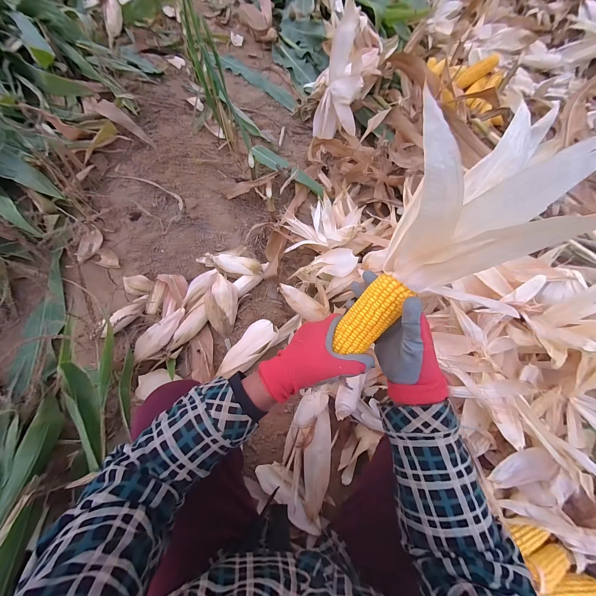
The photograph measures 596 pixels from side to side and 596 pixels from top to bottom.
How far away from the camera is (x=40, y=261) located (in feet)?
3.048

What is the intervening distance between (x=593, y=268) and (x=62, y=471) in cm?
145.8

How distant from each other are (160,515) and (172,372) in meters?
0.543

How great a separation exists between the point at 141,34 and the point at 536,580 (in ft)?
9.452

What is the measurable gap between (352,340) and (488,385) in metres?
0.475

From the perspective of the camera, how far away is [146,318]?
2.920 ft

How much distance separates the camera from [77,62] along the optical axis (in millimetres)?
1343

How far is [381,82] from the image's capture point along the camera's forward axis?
1219 millimetres

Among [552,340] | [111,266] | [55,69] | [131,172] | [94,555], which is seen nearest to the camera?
[94,555]

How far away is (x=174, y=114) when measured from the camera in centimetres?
130.2

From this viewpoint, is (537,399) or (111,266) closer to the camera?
(537,399)

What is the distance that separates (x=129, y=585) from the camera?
198 millimetres

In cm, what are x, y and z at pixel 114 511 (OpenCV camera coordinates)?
(-16.9, 19.7, 23.3)

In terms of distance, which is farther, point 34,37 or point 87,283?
point 34,37

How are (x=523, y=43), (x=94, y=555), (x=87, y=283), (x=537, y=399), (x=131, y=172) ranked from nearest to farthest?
(x=94, y=555) < (x=537, y=399) < (x=87, y=283) < (x=131, y=172) < (x=523, y=43)

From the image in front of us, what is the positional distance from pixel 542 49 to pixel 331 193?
1832mm

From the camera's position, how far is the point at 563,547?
23.99 inches

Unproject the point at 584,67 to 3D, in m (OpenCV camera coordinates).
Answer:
(1.781, -1.436, 1.575)

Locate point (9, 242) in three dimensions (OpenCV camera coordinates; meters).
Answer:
(-1.059, -0.204, 0.931)

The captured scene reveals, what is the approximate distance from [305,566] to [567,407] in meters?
0.691

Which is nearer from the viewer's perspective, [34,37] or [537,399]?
[537,399]

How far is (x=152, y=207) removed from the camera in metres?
1.047

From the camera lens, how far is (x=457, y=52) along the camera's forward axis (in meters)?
1.406
